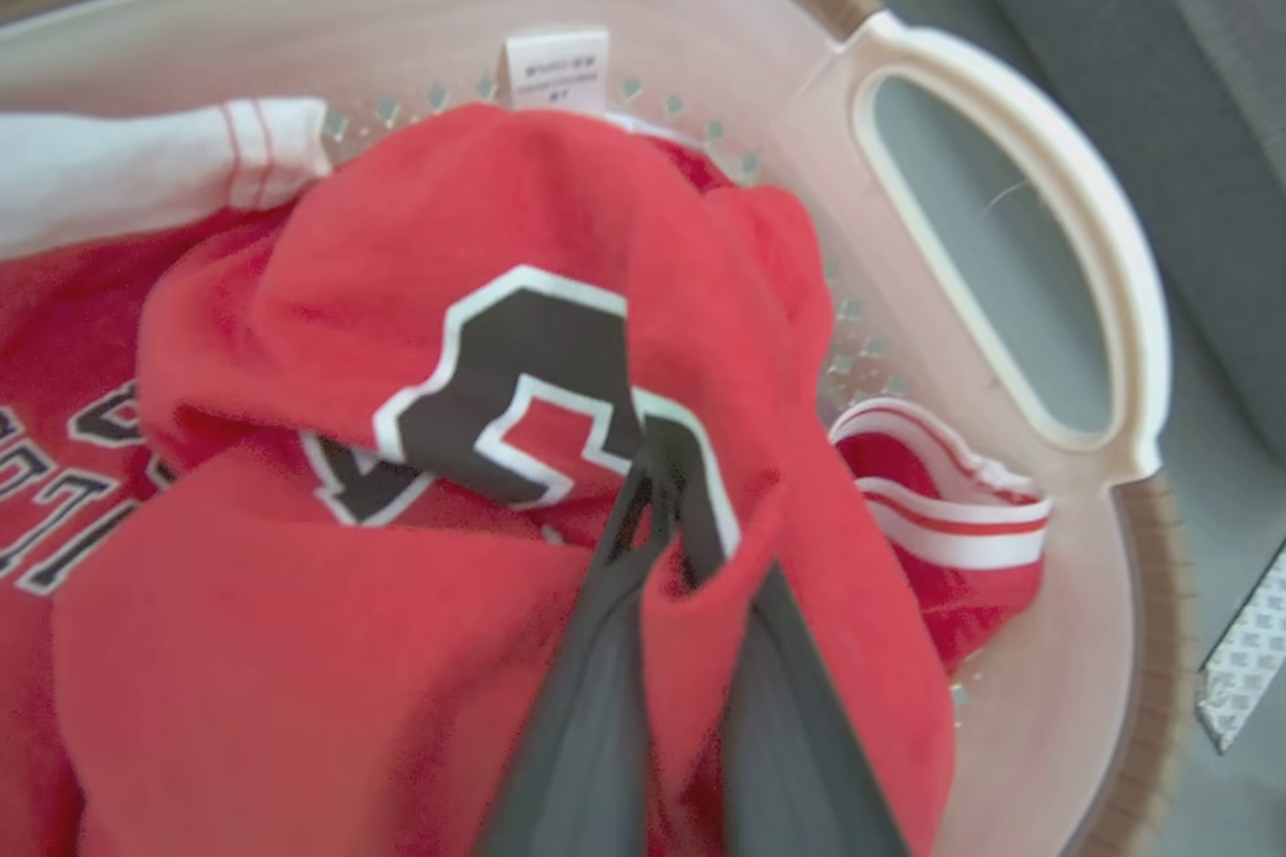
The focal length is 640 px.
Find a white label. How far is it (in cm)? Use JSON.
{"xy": [554, 62], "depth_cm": 17.0}
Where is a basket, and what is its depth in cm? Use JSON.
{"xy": [121, 12], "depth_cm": 11.0}
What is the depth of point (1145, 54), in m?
0.264
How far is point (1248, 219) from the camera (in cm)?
26.5
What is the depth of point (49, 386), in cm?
13.6
